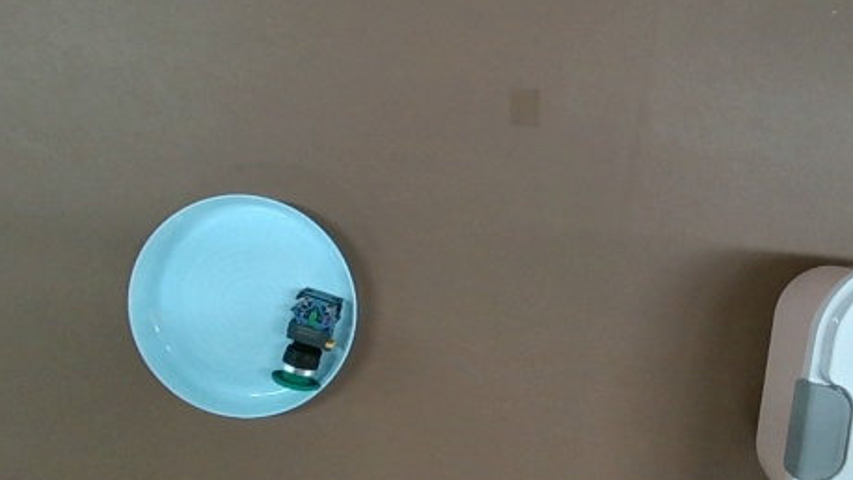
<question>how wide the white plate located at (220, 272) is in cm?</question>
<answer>18 centimeters</answer>
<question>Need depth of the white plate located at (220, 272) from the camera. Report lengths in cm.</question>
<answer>59 centimeters</answer>
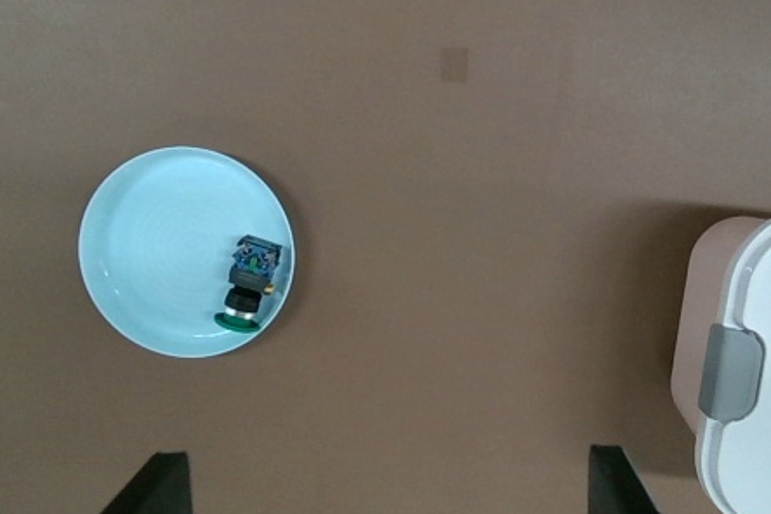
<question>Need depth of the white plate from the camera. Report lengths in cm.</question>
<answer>58 centimeters</answer>
